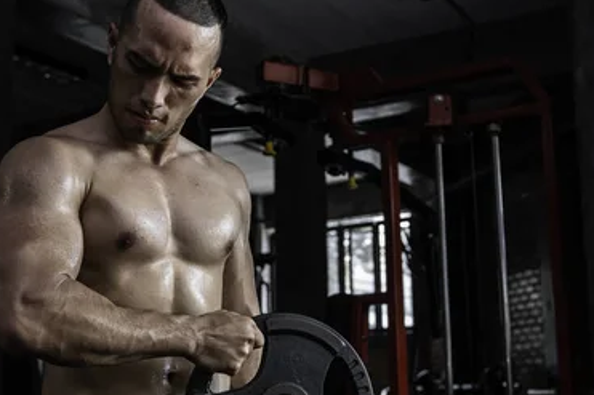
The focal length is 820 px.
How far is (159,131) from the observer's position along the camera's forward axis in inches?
49.3

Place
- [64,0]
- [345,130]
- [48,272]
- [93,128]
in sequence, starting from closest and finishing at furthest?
[48,272]
[93,128]
[345,130]
[64,0]

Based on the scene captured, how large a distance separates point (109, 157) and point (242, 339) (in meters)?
0.37

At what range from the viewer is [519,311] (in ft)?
16.9

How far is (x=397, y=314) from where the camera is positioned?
2587 mm

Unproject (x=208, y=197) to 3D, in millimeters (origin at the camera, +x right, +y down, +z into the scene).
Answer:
(-141, 0, 1334)

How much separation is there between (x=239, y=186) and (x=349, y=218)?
24.0 ft

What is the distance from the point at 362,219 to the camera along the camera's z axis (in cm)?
870

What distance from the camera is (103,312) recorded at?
1015 millimetres

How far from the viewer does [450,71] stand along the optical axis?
2.67 metres

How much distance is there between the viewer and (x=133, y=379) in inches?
47.6

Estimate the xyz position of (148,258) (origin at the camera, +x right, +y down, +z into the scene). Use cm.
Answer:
(-22, 9, 123)

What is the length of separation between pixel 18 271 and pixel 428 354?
3.83 meters

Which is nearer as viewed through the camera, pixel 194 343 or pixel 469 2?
pixel 194 343

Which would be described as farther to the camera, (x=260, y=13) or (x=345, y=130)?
(x=260, y=13)

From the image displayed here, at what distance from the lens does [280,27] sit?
487 cm

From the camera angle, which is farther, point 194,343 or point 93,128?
point 93,128

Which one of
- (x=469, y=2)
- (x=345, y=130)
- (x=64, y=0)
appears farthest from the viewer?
(x=469, y=2)

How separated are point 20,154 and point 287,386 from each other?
19.2 inches

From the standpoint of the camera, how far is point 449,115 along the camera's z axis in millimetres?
2623

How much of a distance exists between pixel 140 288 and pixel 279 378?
259mm

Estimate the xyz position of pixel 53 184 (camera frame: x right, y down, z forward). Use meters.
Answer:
(-0.33, -0.02, 1.13)

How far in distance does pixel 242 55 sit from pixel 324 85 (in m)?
2.07
